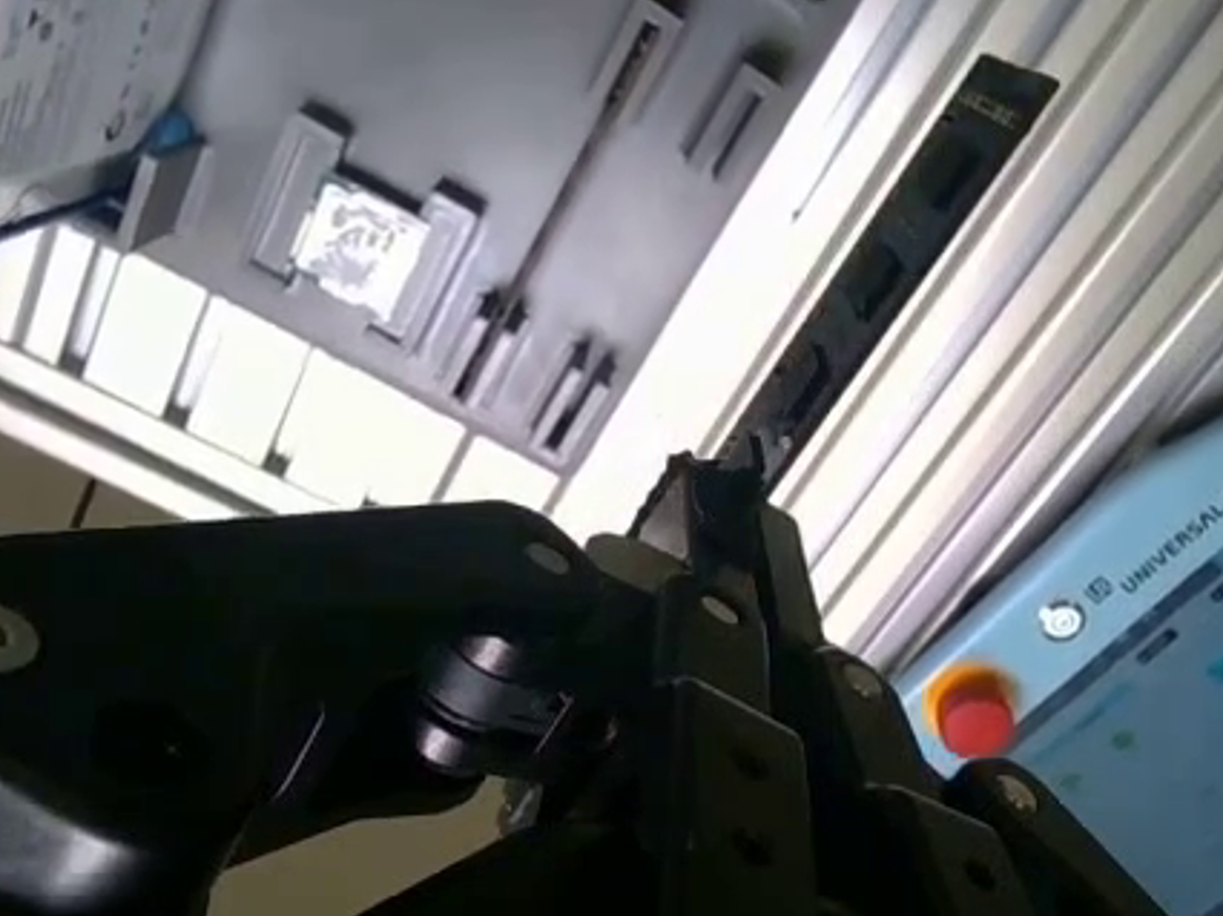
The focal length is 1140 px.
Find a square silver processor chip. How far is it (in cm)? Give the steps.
Pixel: (363, 239)
Edges: (304, 219), (411, 275)
Size in pixels = √((411 - 304)² + (275 - 219)²) = 121 px
Actual size ≈ 3.8 cm
Depth = focal length · actual size / size in pixels = 1140 · 3.8 / 121 = 35.8 cm
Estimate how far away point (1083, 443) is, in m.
0.428
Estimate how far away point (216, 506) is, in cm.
44.3
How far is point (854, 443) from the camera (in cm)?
42.8
